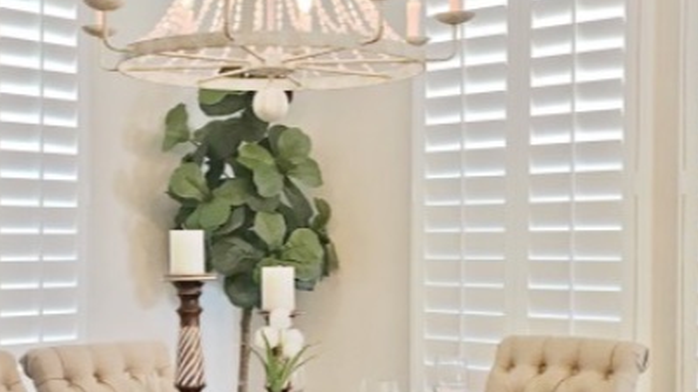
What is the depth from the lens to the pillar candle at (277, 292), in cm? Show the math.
Edges: (277, 265), (277, 311)
Real size across the view ≈ 11.2 cm
Size in the image = 311 − 265 = 46 px
Focal length ≈ 1190 px
Depth = focal length × real size ÷ size in the image = 1190 × 11.2 ÷ 46 = 289.7 cm
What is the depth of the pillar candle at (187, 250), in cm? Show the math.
Edges: (187, 229), (187, 276)
Real size across the view ≈ 10.9 cm
Size in the image = 276 − 229 = 47 px
Depth = focal length × real size ÷ size in the image = 1190 × 10.9 ÷ 47 = 276.0 cm
